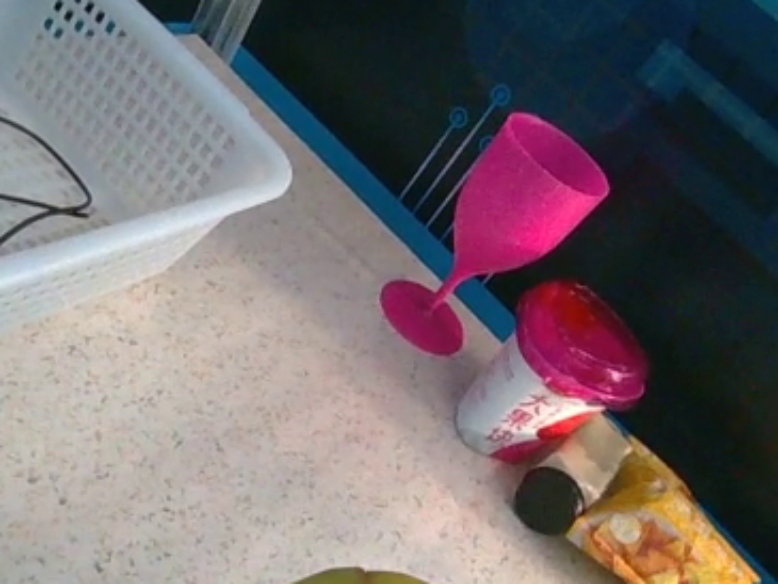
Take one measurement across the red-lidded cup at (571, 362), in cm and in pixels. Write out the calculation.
Actual span ≈ 11.9 cm
Endpoints: (514, 461), (605, 306)
Apparent span = sqrt((605 - 514)^2 + (461 - 306)^2) = 180 px
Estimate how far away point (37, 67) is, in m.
0.544
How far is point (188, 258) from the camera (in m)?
0.547
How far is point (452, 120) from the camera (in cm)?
71.2
